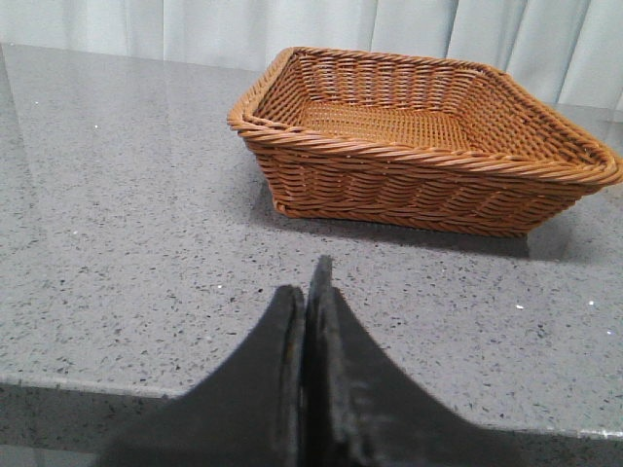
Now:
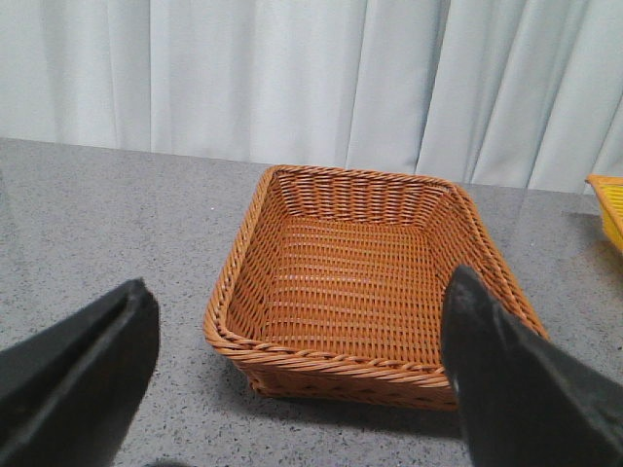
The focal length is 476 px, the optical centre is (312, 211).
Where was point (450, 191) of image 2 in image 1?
[483, 71]
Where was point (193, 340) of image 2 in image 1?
[212, 177]
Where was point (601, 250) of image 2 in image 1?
out of view
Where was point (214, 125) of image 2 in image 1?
[229, 28]
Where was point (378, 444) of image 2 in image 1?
[419, 255]
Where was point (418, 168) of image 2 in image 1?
hidden
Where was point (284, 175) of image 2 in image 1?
[305, 57]
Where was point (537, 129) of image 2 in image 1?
[570, 37]
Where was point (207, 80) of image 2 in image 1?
out of view
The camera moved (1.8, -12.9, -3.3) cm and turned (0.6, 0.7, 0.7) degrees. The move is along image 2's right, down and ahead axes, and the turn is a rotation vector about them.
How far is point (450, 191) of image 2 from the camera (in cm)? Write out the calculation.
In image 1: (483, 71)
Lens distortion: small
With the camera's turn undone = (483, 71) rotated by (-0.6, -0.7, -0.7) degrees = (474, 75)
Shift in y = 75 − 191 = -116 px
Pixels from centre = 75 − 211 = -136 px
Depth = (focal length × move down − pixels from centre × move ahead) ÷ shift = (476 × (-12.9) − (-136) × (-3.3)) ÷ (-116) = (-6140.4 − 448.8) ÷ (-116) = -6589.2 ÷ (-116) = 56.8 cm
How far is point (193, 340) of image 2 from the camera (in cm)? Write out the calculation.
In image 1: (212, 177)
Lens distortion: small
With the camera's turn undone = (212, 177) rotated by (-0.6, -0.7, -0.7) degrees = (206, 183)
Shift in y = 183 − 340 = -157 px
Pixels from centre = 183 − 211 = -28 px
Depth = (focal length × move down − pixels from centre × move ahead) ÷ shift = (476 × (-12.9) − (-28) × (-3.3)) ÷ (-157) = (-6140.4 − 92.4) ÷ (-157) = -6232.8 ÷ (-157) = 39.7 cm
